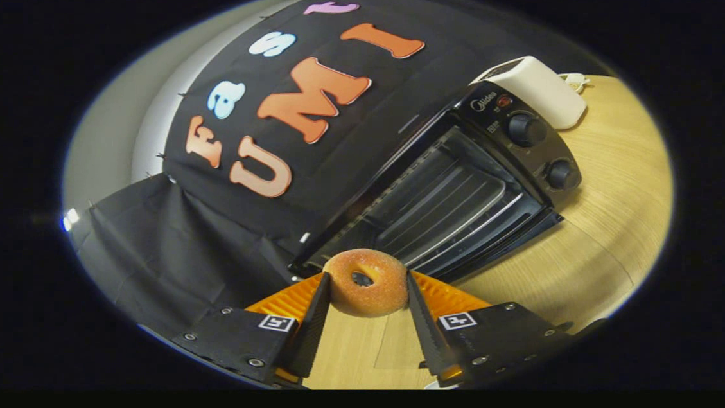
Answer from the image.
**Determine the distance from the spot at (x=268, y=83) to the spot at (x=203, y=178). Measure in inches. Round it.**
My estimate is 25 in.

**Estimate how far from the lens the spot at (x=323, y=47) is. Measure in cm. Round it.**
Maybe 51 cm.

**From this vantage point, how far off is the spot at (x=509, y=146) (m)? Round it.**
0.14 m, roughly.

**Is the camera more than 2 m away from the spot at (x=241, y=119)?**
No

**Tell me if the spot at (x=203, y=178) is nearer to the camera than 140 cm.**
Yes

